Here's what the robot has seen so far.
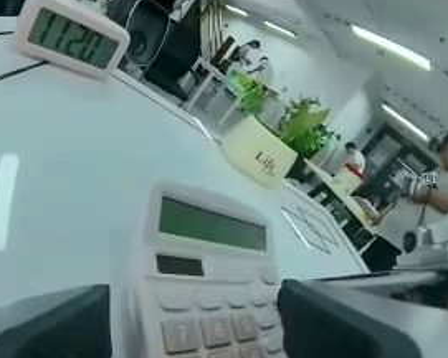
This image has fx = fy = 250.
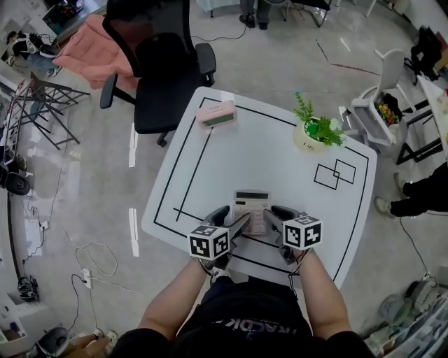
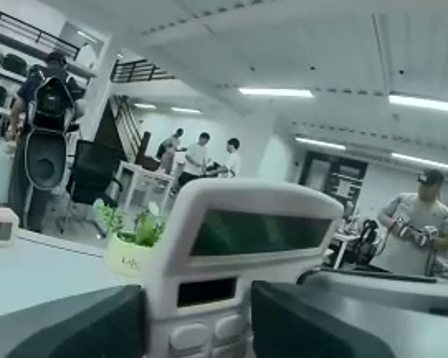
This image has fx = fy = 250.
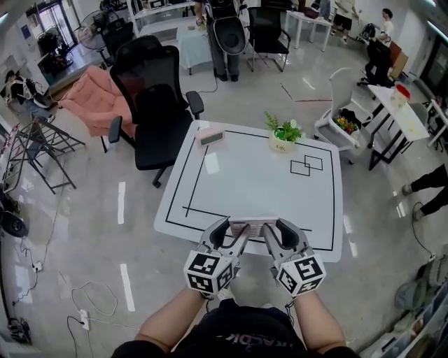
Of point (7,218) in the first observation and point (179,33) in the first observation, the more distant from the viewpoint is point (179,33) in the first observation.
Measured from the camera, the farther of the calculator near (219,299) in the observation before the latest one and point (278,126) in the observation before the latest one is point (278,126) in the observation before the latest one.
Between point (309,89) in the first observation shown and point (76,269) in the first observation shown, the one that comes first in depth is point (76,269) in the first observation shown.
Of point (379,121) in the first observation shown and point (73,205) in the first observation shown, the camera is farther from point (379,121) in the first observation shown.
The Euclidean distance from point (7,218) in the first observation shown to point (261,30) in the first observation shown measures 6.04 m.
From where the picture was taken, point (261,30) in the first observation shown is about 5.04 m away.
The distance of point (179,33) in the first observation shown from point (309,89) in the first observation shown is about 3.37 m.
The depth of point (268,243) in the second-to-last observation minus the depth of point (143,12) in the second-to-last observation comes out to -2.82 m.
